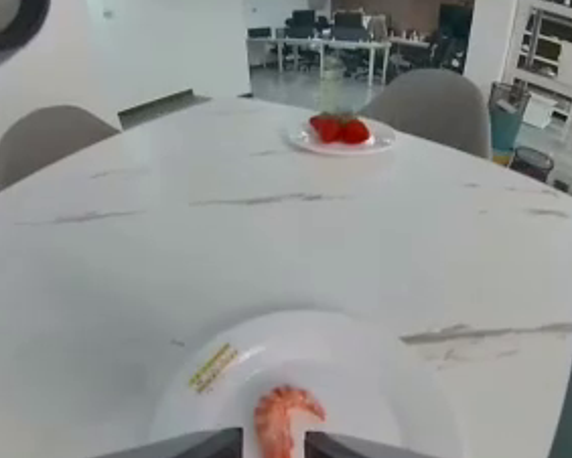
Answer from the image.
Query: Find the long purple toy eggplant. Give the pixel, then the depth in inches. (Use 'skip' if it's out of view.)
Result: skip
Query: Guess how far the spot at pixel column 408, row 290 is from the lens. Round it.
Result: approx. 8 inches
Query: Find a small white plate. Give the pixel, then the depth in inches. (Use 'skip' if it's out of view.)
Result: column 388, row 382, 6 inches
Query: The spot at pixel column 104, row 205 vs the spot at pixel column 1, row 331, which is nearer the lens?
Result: the spot at pixel column 1, row 331
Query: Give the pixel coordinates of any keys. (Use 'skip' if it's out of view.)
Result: skip
